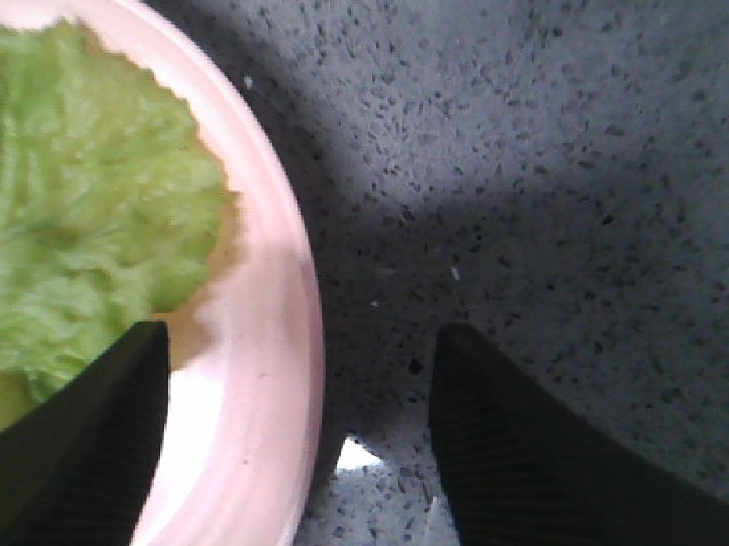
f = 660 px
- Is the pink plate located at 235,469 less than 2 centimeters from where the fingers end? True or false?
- False
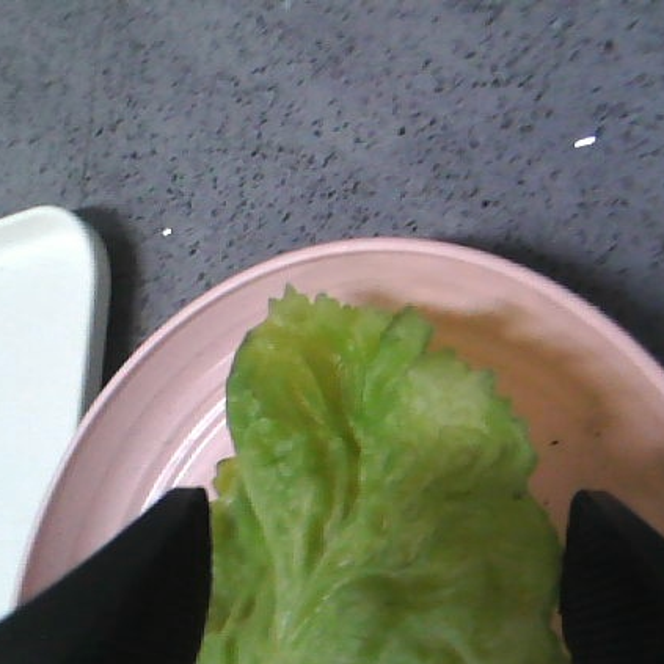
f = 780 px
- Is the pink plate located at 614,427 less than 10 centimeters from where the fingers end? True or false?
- True
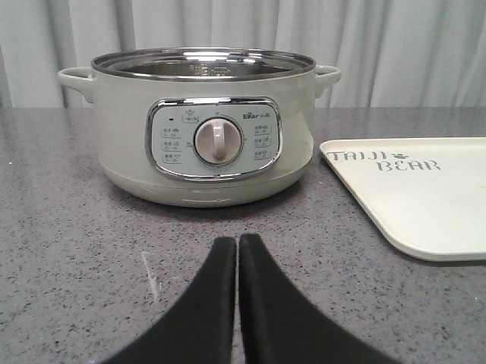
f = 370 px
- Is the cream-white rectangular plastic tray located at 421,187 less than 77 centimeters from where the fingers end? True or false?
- True
